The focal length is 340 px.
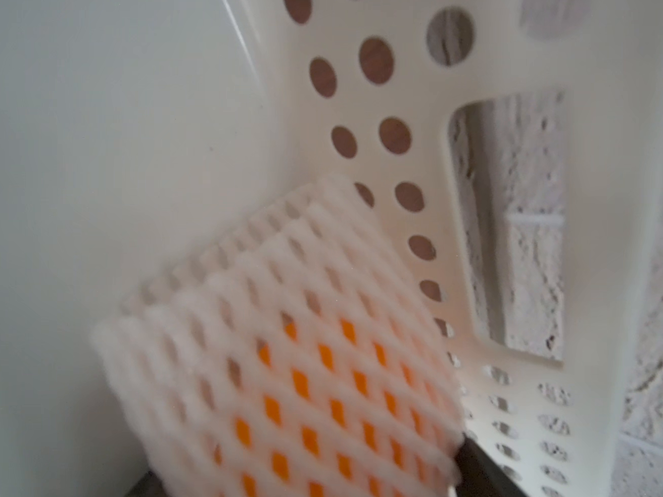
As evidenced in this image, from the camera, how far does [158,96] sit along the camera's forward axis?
0.256ft

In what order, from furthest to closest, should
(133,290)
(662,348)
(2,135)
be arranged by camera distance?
(662,348) → (133,290) → (2,135)

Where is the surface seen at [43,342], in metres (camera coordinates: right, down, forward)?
(-0.062, 0.019, 0.071)

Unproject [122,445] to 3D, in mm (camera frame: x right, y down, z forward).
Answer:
(-54, 48, 85)

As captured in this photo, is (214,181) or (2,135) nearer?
(2,135)

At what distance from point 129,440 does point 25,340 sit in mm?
36

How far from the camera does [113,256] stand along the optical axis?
3.05 inches

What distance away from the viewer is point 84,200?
2.83 inches

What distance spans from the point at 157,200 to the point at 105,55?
2.9 cm

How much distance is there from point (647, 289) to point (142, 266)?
0.181m

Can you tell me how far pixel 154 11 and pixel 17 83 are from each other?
3.0 cm

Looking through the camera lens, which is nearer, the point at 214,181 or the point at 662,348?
the point at 214,181

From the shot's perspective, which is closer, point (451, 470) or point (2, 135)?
point (2, 135)

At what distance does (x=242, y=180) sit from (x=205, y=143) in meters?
0.013

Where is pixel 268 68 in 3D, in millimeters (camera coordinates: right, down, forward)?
(-17, -45, 91)

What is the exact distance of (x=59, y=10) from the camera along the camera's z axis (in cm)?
6.4

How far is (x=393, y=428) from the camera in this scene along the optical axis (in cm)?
8.2

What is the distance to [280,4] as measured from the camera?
0.264 ft

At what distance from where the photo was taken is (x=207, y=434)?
74mm

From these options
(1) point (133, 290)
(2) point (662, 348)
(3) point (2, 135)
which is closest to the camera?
(3) point (2, 135)

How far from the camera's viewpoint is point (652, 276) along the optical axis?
0.134 m

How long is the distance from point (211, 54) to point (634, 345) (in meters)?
0.196

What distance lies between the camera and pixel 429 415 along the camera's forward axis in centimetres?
8.5
